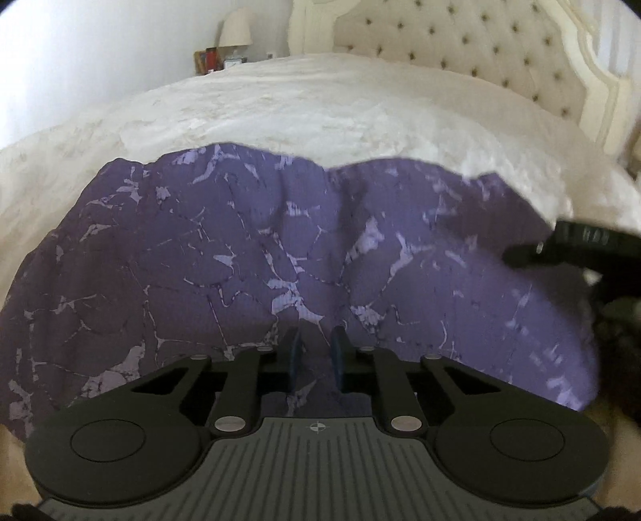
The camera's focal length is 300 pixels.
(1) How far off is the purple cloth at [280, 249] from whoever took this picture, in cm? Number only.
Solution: 19.6
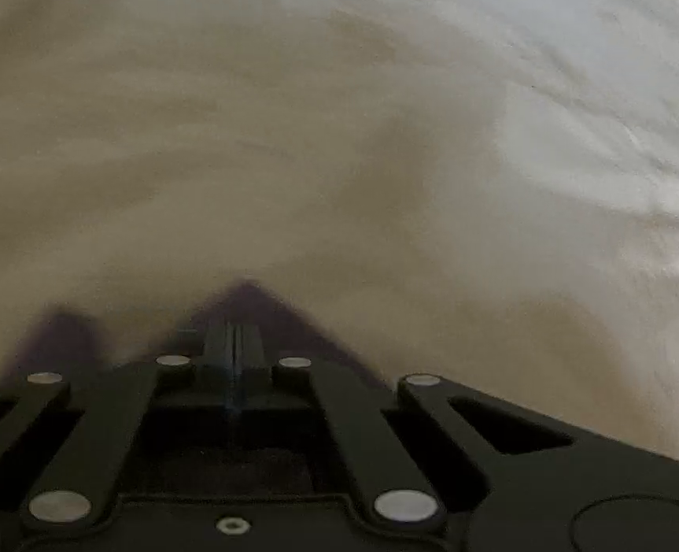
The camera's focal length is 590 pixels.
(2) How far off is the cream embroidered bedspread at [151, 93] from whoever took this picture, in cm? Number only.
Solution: 25.5
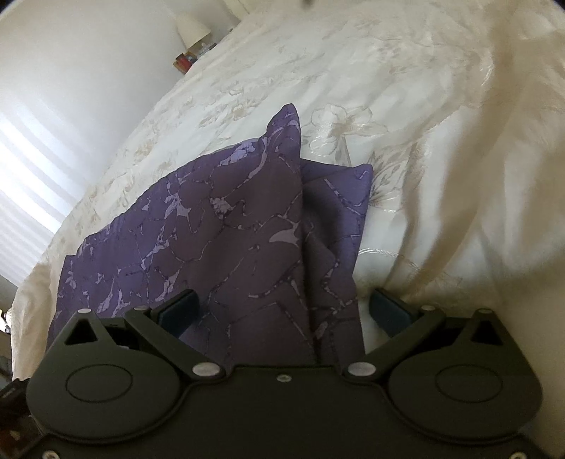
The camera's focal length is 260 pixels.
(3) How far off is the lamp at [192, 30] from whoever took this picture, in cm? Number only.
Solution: 125.5
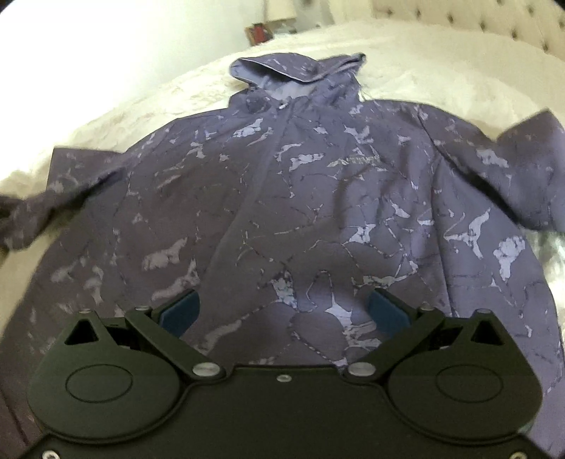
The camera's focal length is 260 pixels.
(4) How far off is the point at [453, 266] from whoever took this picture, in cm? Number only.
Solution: 12.4
